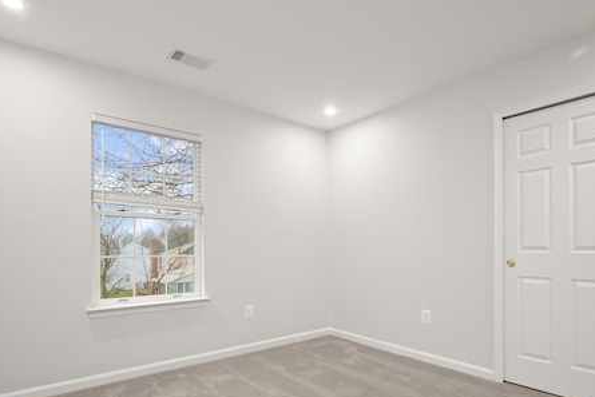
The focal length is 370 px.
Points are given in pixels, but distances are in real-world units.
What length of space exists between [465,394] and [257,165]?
115 inches

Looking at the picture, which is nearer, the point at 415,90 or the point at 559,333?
the point at 559,333

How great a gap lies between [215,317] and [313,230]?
5.22 feet

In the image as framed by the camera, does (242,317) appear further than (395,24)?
Yes

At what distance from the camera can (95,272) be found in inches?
119

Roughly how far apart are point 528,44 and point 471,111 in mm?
643

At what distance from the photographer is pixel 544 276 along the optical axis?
2.76 metres

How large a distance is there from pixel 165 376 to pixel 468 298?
274 cm

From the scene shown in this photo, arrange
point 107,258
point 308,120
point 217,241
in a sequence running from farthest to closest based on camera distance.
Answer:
point 308,120, point 217,241, point 107,258

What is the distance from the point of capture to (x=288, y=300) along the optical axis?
422cm

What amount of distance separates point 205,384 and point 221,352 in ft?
2.24

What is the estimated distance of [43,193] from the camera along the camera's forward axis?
2.86 m

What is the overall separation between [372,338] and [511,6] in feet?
10.5

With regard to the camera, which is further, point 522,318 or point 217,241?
point 217,241

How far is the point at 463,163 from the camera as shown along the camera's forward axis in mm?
3350

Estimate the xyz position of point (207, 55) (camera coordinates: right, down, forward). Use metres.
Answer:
(-0.70, -1.11, 3.06)

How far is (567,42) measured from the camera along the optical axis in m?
2.80

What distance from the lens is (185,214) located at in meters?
3.62

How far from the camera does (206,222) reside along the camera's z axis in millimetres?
3694

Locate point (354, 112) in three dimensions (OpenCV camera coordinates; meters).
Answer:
(0.65, -0.93, 4.24)

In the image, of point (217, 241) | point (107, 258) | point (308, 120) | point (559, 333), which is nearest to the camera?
point (559, 333)

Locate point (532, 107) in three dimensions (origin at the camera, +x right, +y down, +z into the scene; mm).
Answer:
(1834, -694, 2936)

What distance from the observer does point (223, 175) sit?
387 centimetres
